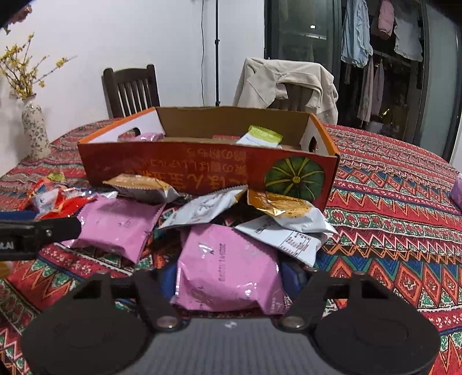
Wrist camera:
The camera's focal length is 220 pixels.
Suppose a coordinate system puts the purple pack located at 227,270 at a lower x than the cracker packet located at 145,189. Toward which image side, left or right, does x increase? left
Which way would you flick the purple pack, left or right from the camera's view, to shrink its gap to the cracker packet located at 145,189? left
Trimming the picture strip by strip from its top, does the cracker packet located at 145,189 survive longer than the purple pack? no
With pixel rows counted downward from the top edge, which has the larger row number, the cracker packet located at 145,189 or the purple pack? the purple pack
